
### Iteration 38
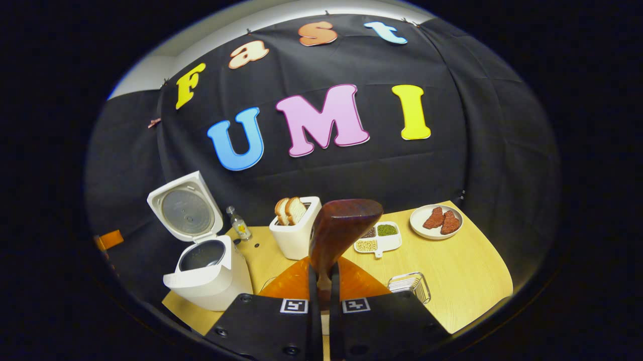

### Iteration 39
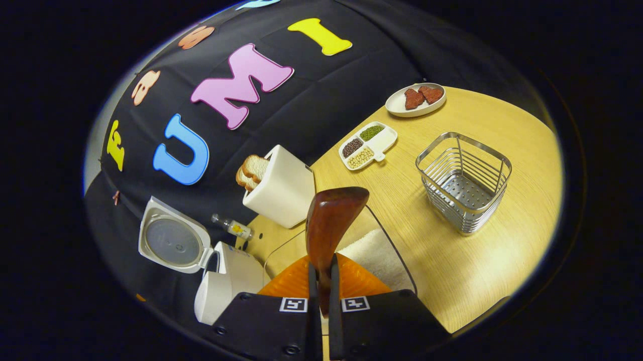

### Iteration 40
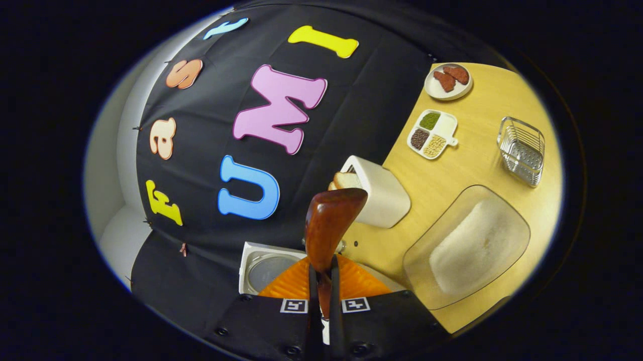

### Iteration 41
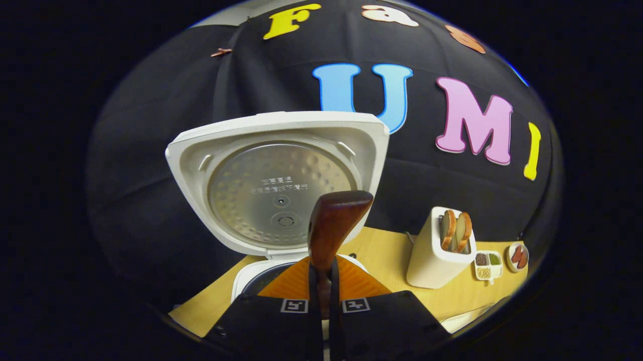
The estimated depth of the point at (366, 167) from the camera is 0.17 metres.
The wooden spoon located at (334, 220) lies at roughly 0.08 metres from the camera.
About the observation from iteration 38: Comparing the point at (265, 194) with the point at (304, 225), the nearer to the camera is the point at (304, 225).
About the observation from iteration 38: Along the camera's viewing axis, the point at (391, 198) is 0.72 metres out.
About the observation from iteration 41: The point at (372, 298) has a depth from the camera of 0.06 metres.
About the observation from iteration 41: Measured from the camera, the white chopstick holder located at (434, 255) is 0.23 metres away.
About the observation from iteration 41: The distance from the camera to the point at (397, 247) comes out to 0.44 metres.
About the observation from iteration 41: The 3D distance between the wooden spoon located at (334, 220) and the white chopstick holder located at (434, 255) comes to 0.30 metres.
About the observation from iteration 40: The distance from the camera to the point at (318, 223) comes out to 0.09 metres.
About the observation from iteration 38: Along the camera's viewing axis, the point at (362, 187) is 0.72 metres out.
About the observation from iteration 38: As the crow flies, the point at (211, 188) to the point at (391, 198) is 0.93 metres.
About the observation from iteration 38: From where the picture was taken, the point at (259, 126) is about 0.66 metres away.
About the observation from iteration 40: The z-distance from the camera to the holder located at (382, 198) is 0.36 metres.
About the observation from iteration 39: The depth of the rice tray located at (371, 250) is 0.22 metres.
